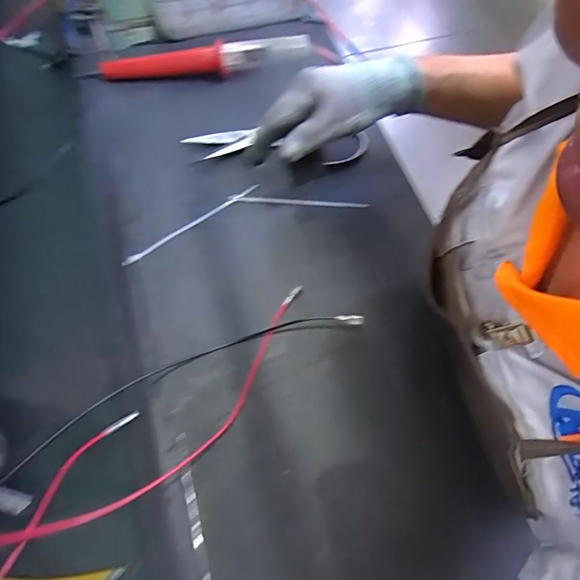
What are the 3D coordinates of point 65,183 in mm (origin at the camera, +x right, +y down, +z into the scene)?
(-241, -118, 463)

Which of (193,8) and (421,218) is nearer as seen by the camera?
(421,218)

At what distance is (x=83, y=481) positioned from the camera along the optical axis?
338mm

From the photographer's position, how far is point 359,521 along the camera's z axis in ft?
1.039

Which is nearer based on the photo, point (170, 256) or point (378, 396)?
point (378, 396)

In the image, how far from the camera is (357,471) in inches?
13.13

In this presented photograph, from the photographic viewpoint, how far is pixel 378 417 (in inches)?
13.84

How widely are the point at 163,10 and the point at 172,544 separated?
0.576 meters

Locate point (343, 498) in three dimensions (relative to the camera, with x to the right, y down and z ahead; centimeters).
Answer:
(4.4, 16.4, 32.6)

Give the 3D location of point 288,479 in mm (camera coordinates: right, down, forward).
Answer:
(1, 152, 335)

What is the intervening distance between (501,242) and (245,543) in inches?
11.19

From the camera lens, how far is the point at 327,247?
1.354ft

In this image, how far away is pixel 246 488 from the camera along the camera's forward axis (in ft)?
1.098

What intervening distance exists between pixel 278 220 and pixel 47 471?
0.946ft

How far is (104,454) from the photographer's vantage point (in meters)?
0.346

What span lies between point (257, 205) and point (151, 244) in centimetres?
11.5

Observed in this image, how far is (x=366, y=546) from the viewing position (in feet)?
1.012

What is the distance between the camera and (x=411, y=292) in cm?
37.7

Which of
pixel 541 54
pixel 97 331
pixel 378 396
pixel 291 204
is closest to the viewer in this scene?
pixel 541 54

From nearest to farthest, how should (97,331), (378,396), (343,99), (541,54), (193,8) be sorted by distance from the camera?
(541,54)
(343,99)
(378,396)
(97,331)
(193,8)

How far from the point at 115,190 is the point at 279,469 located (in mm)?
331

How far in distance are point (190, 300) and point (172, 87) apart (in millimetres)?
293

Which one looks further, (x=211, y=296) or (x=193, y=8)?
(x=193, y=8)
